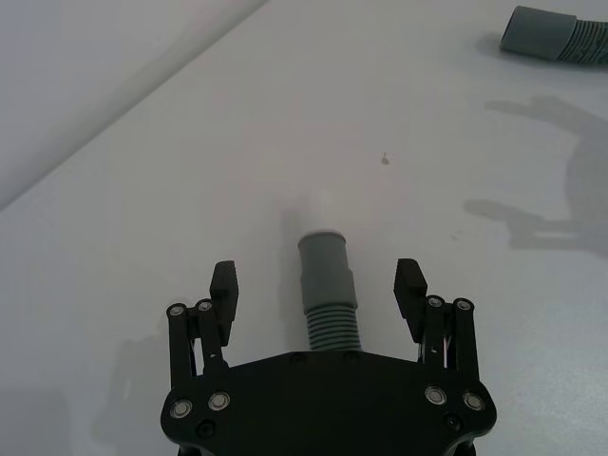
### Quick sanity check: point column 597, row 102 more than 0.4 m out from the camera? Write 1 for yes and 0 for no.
0

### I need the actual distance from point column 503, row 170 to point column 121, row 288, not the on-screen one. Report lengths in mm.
240 mm

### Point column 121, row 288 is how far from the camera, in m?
0.191 m

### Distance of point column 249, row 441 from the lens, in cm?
8.6 cm

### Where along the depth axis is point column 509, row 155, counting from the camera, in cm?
24.9 cm

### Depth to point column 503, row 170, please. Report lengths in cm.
24.2 cm

